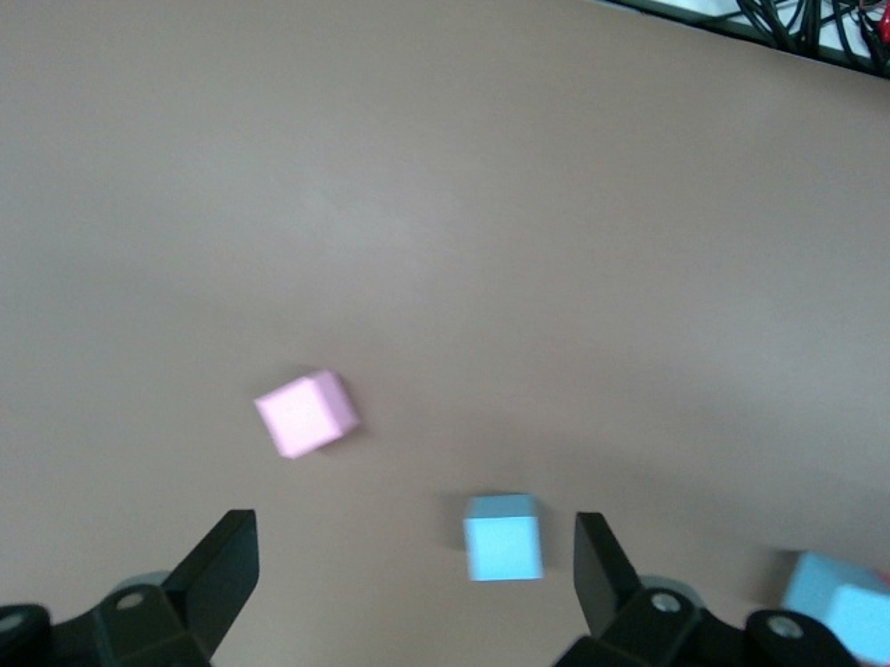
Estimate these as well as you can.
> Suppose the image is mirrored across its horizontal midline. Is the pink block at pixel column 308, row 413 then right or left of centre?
left
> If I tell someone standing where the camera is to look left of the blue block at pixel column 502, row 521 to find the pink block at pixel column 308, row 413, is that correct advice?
yes
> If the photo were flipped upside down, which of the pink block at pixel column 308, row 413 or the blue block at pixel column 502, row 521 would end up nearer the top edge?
the blue block
